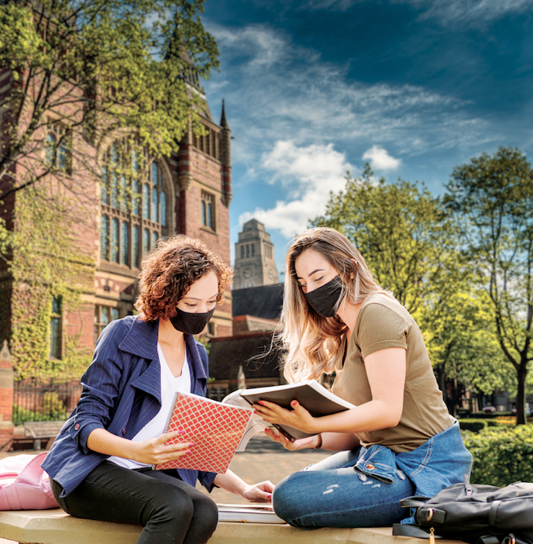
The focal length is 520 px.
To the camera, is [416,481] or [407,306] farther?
[407,306]

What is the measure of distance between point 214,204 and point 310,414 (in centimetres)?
2759

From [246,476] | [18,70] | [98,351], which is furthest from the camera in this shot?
[18,70]

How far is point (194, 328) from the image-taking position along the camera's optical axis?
2.65m

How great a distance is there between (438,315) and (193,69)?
37.2ft

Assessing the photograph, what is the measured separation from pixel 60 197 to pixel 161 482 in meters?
18.7

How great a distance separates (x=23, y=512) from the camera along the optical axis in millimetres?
2455

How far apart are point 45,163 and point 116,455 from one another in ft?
41.8

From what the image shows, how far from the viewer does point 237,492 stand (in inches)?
105

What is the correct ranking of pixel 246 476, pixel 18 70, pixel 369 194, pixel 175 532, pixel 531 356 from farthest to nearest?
pixel 531 356 → pixel 369 194 → pixel 18 70 → pixel 246 476 → pixel 175 532

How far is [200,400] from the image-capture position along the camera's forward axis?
2074 millimetres

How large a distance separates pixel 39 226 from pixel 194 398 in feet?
48.3

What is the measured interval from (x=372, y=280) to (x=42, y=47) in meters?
16.3

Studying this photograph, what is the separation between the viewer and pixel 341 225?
1830 centimetres

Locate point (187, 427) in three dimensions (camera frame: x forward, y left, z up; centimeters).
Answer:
(212, 32, -63)

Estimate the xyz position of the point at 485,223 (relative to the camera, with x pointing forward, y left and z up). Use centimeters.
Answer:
(1886, -794, 176)

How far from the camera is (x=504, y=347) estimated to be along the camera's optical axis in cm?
1861

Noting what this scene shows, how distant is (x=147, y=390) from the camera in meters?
2.41

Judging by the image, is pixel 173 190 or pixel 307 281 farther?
pixel 173 190

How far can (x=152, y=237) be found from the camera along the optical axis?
26.0 meters

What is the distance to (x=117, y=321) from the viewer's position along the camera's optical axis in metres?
2.54

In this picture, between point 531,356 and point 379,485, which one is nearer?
point 379,485

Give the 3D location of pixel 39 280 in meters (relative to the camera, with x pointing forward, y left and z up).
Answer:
(18.19, 7.96, -0.28)
